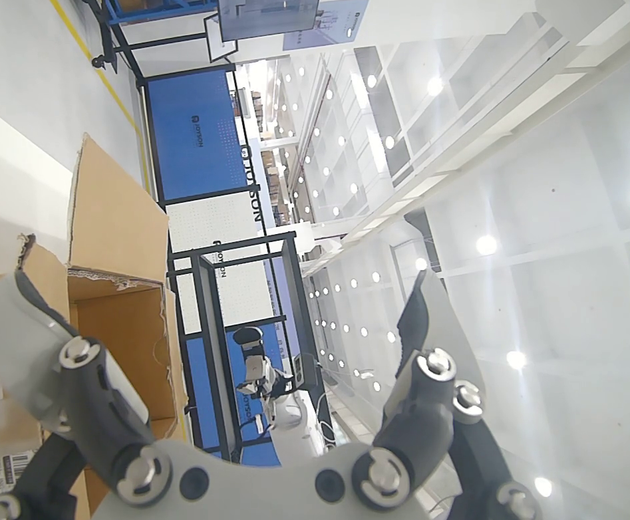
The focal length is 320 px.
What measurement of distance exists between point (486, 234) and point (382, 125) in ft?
7.07

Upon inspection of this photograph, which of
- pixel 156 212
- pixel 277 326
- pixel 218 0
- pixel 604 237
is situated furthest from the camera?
pixel 604 237

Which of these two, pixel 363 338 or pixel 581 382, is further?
pixel 363 338

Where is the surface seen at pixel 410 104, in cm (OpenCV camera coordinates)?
(134.8, -221.0, 471.9)

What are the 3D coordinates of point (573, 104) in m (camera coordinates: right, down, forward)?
(3.539, -2.122, 4.650)

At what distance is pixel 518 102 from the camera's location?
14.393 feet

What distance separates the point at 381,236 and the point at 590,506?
4.76 metres

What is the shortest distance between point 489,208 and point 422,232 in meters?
1.09

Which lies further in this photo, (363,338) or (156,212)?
(363,338)

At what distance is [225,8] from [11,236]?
2682mm

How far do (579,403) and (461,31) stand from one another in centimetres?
498.2

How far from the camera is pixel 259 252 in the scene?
11.156 feet

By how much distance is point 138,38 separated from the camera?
2.89 meters

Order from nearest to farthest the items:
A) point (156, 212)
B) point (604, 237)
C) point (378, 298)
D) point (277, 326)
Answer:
point (156, 212)
point (277, 326)
point (604, 237)
point (378, 298)

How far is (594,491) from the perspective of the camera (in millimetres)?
4318

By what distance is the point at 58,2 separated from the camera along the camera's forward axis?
1689 millimetres

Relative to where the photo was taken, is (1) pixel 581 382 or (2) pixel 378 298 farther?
(2) pixel 378 298

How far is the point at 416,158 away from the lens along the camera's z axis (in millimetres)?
4891

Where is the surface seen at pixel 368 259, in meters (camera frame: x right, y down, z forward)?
(0.926, -0.017, 5.843)

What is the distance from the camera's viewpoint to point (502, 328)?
460.8cm

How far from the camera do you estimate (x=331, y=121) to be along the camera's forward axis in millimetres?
5194

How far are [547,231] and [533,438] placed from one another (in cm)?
277.4

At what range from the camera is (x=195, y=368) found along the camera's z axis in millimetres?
2881
